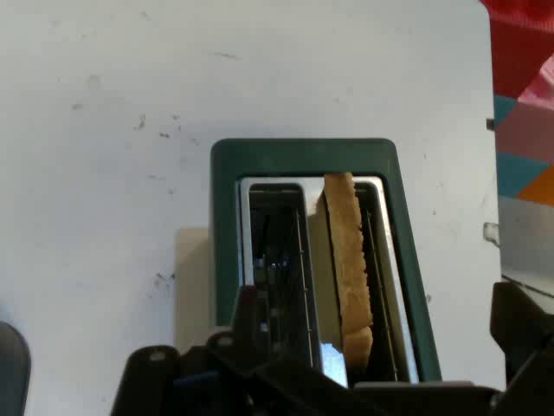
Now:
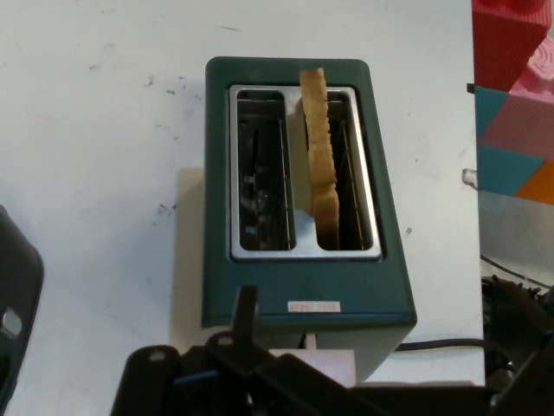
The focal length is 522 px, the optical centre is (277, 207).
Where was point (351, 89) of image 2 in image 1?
[378, 179]
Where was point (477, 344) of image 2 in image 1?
out of view
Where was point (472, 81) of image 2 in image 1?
[491, 116]
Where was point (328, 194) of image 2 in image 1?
[361, 332]
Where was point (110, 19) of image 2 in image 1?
[94, 46]
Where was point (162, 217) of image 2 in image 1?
[159, 289]
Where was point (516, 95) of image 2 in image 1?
[524, 102]
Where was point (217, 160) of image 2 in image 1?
[229, 278]
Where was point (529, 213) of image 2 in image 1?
[529, 215]
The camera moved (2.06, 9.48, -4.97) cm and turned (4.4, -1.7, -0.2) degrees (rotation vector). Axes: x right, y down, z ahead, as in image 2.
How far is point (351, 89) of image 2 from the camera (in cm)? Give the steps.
Match in image 1: (378, 179)
Lens distortion: small
With the camera's turn undone = (378, 179) rotated by (-4.4, 1.7, 0.2) degrees = (394, 219)
Disparity in y = 219 − 89 = 130 px
Pixels from centre = 219 − 207 = 12 px
Depth = (focal length × move down − pixels from centre × move ahead) / disparity = (522 × 9.48 − 12 × (-4.97)) / 130 = (4948.56 − (-59.64)) / 130 = 5008.2 / 130 = 38.5 cm
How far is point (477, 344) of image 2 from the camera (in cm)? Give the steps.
Match in image 1: out of view, so can't triangulate
Depth by eye ≈ 45.6 cm
